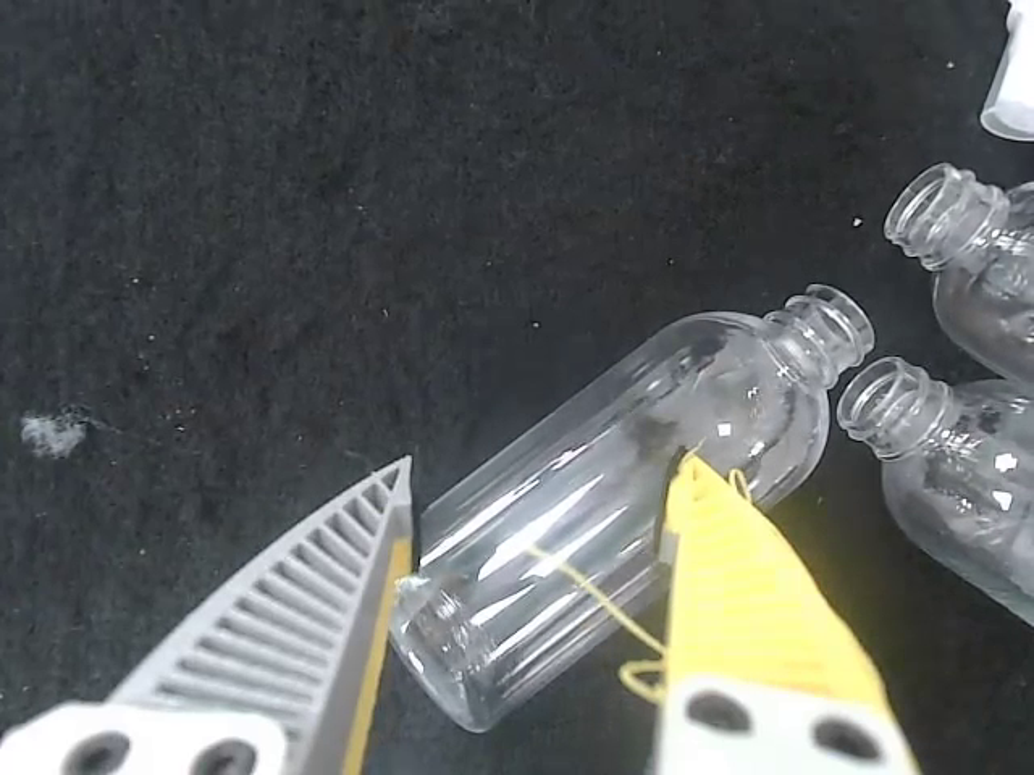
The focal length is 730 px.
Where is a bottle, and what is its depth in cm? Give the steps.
Location: (490, 622)
Endpoints: (405, 660), (855, 305)
Span in the image = sqrt((855 - 405)^2 + (660 - 305)^2) = 573 px
True span: about 11.3 cm
Depth = focal length * true span / span in the image = 730 * 11.3 / 573 = 14.4 cm
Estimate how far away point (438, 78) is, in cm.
17.2
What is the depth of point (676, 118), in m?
0.17
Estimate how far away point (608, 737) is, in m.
0.17
